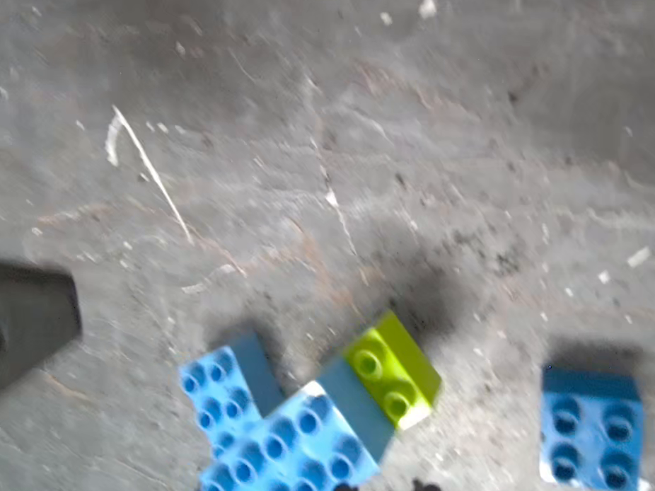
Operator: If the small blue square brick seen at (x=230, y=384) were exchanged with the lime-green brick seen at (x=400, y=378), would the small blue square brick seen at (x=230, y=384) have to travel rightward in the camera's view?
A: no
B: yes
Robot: B
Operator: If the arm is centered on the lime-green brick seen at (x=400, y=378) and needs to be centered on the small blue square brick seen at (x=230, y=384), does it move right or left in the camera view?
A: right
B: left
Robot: B
